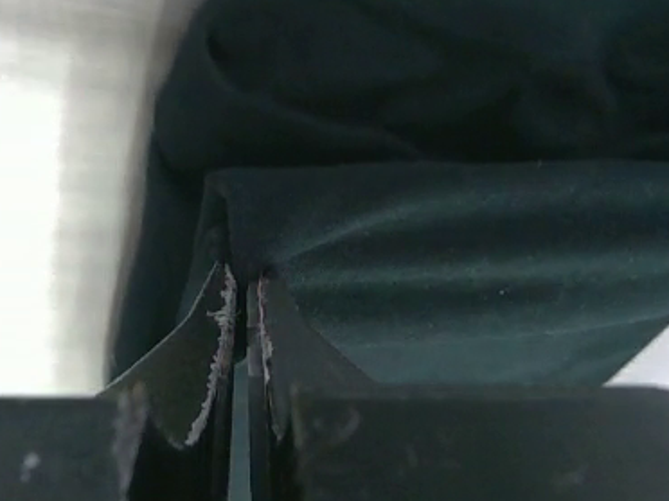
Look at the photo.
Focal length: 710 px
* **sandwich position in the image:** not in view
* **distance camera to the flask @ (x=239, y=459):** not in view
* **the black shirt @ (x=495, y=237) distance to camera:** 19.3 cm
